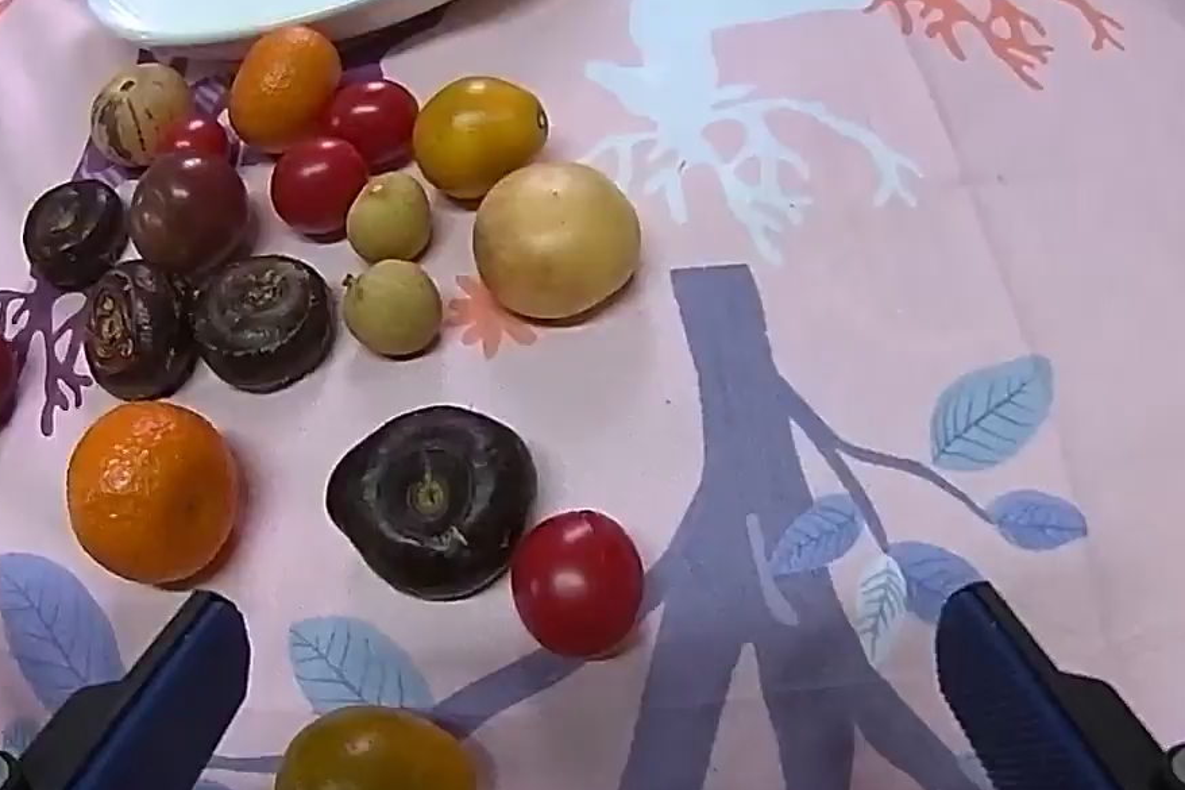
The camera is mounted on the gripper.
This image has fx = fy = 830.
- If this photo were flipped vertically, top to bottom, would the small red cherry tomato at 576,582 be on the right or left side of the bright orange mandarin at 153,490?
= right
- If a person looks straight into the lens, is the bright orange mandarin at 153,490 on their left side relative to the small red cherry tomato at 576,582?
= no
